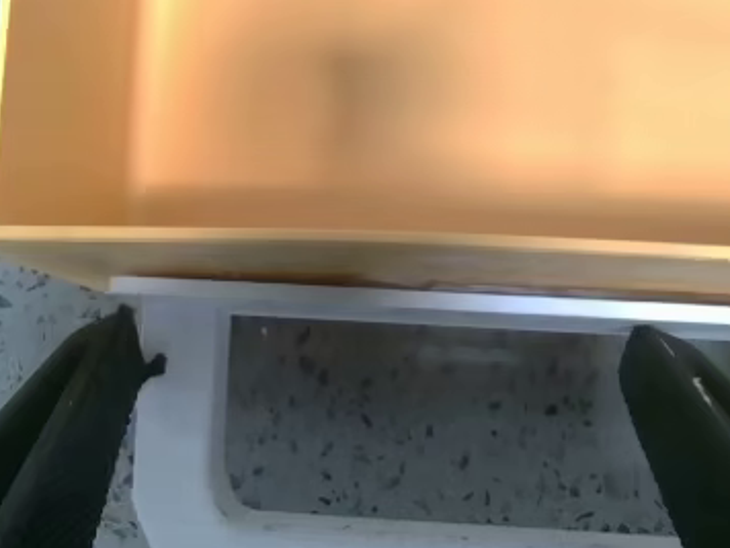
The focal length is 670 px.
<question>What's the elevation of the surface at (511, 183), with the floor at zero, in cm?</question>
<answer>2.3 centimeters.</answer>
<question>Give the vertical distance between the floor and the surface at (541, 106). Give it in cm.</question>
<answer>2.2 centimeters.</answer>
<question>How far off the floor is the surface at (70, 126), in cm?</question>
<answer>4.6 centimeters.</answer>
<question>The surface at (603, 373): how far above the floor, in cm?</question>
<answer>0.0 centimeters.</answer>
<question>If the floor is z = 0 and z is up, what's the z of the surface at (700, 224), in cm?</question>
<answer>2.6 centimeters.</answer>
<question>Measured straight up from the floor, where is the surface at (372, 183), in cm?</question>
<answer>2.3 centimeters.</answer>
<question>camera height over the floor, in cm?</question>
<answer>16.5 centimeters.</answer>
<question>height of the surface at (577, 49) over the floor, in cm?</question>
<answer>2.2 centimeters.</answer>
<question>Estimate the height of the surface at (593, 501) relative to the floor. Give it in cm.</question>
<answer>0.0 centimeters.</answer>
